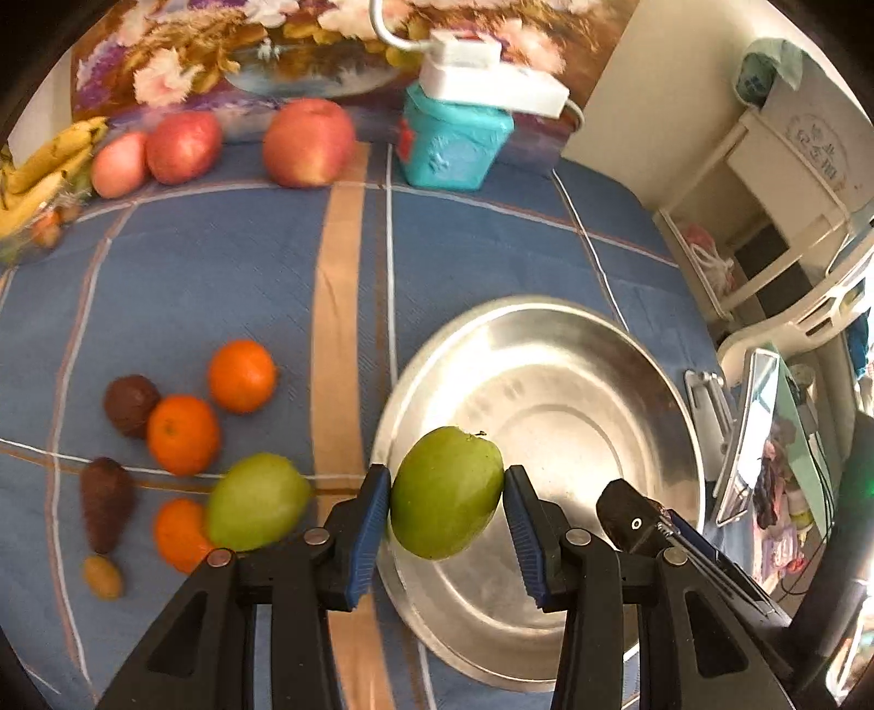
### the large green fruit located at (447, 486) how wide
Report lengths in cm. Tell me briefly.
Somewhere near 3.5 cm.

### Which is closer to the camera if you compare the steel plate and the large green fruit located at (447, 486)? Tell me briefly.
It looks like the large green fruit is nearer.

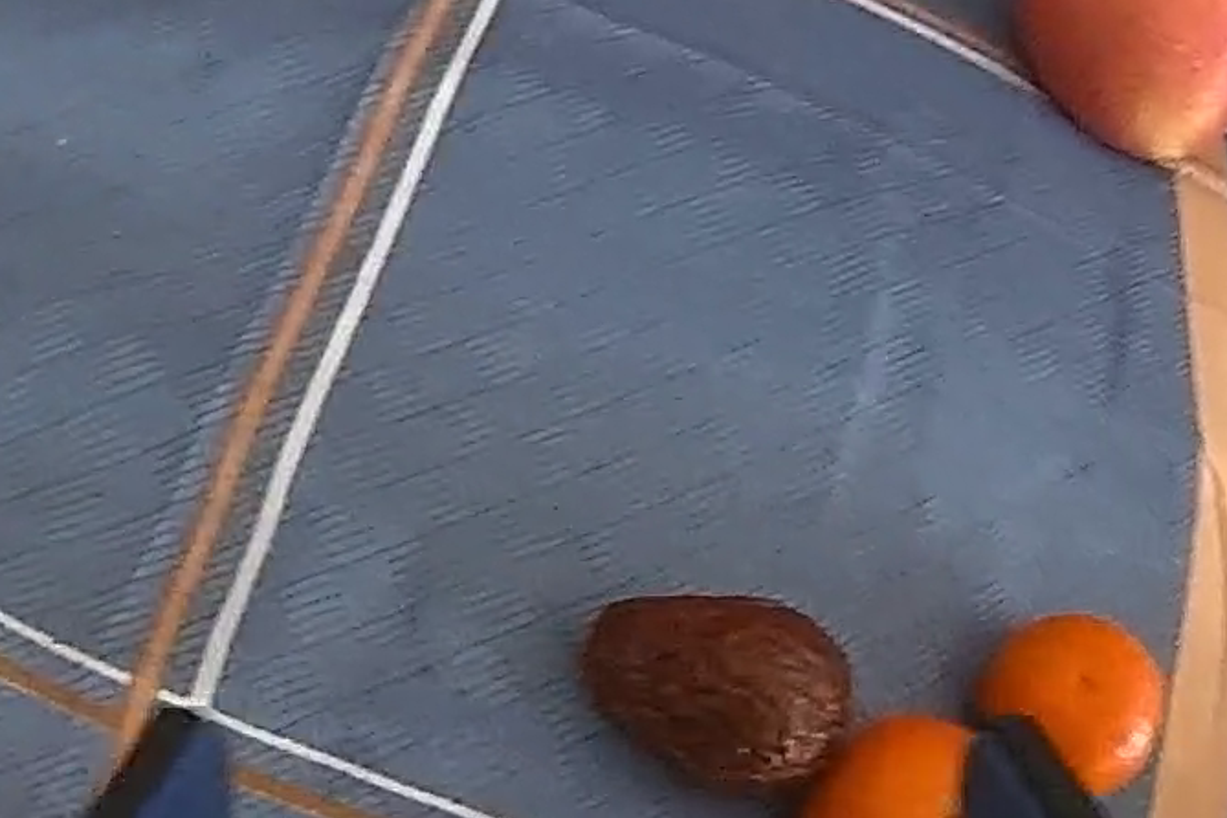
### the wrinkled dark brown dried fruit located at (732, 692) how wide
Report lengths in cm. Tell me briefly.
Somewhere near 4.2 cm.

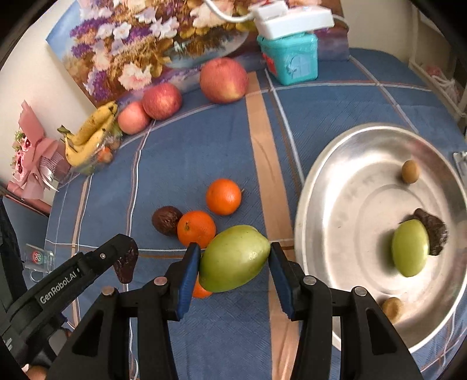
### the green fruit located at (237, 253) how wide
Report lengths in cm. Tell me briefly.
Somewhere near 3.2 cm.

